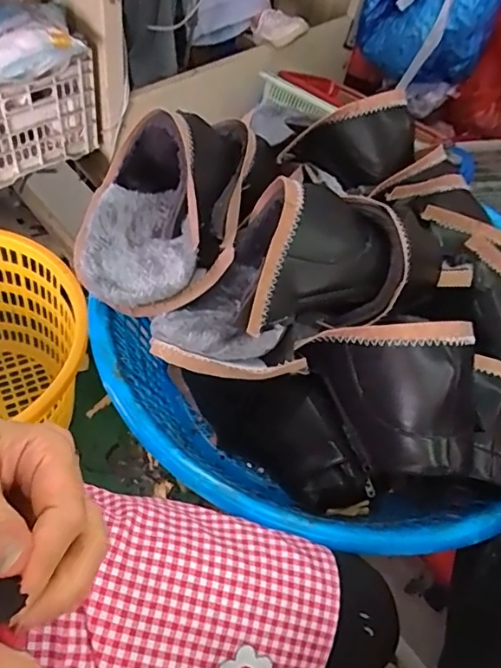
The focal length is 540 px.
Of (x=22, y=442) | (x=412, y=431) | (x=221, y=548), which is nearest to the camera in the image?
(x=22, y=442)

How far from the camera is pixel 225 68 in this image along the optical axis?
1.31 meters

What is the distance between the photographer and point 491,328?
24.63 inches

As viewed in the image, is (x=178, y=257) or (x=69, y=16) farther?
(x=69, y=16)

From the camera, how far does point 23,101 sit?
1005 millimetres

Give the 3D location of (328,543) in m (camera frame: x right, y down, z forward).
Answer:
(0.063, 0.179, 0.457)

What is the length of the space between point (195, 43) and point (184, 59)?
0.154 ft

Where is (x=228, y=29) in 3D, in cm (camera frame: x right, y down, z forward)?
(-6.0, -69.2, 130.6)

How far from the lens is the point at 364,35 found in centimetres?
144.2

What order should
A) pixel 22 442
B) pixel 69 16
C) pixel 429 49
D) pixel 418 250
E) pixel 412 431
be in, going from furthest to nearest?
pixel 429 49, pixel 69 16, pixel 418 250, pixel 412 431, pixel 22 442

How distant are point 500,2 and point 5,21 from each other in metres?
1.03

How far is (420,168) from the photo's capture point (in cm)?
66.0

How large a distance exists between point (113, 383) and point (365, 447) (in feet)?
0.79

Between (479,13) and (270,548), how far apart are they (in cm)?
131.3

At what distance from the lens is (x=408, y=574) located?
0.76 metres

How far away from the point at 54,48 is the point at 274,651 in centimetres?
100.1

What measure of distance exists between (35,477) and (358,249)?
37.5 cm

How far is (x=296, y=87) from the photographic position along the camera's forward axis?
1224mm

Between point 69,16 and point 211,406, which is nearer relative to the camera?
point 211,406

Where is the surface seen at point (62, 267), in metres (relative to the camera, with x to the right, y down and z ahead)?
(-0.333, -0.114, 0.935)

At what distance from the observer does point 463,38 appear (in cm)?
134.4

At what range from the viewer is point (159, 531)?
1.277ft

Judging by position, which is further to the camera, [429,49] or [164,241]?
[429,49]
